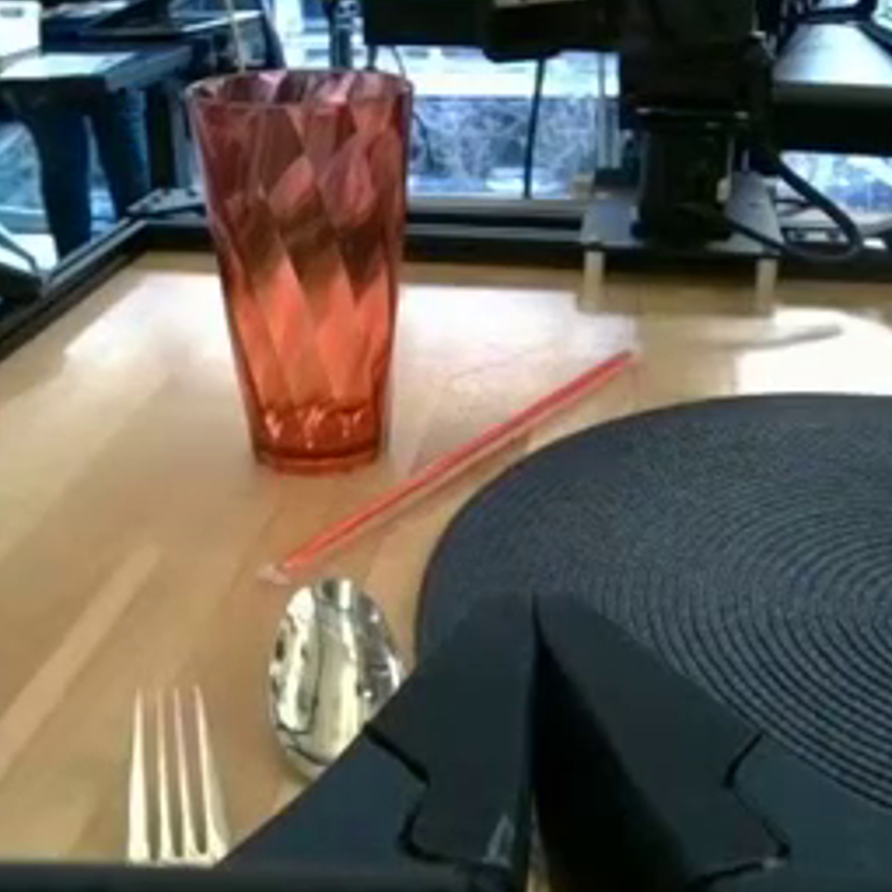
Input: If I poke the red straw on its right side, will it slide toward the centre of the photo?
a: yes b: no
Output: a: yes
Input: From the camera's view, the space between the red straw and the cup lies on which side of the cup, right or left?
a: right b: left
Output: a: right
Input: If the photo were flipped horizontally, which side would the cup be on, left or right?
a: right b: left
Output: a: right
